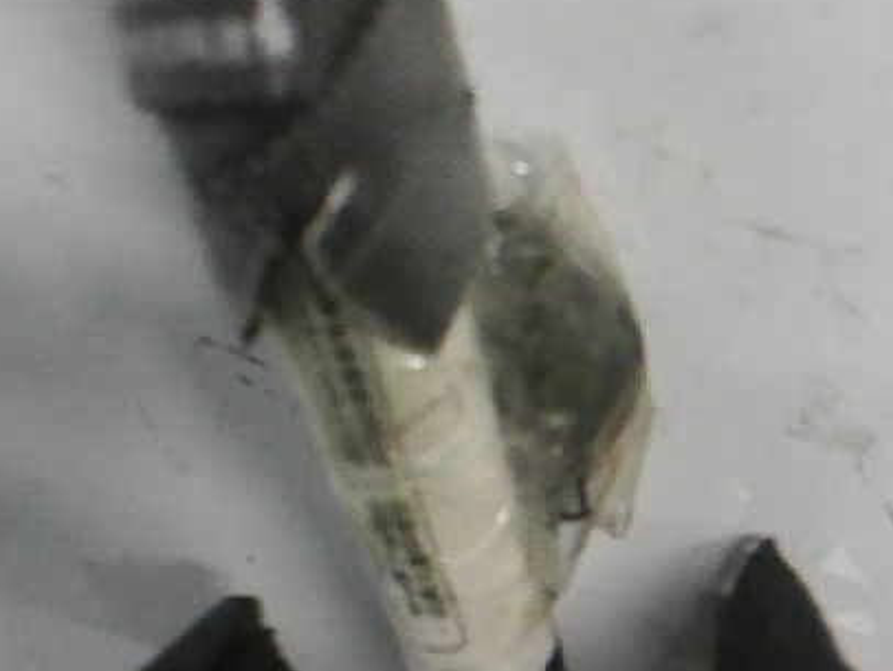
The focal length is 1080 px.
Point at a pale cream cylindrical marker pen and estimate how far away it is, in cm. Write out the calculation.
Pixel: (467, 588)
Opposite edges: (328, 475), (641, 330)
Apparent size = √((641 - 328)² + (475 - 330)²) = 345 px
Actual size ≈ 3.1 cm
Distance = focal length · actual size / apparent size = 1080 · 3.1 / 345 = 9.7 cm
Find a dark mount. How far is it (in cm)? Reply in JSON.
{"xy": [302, 106], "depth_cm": 6.7}
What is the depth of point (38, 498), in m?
0.13
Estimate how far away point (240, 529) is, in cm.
12.7
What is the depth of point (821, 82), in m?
0.09
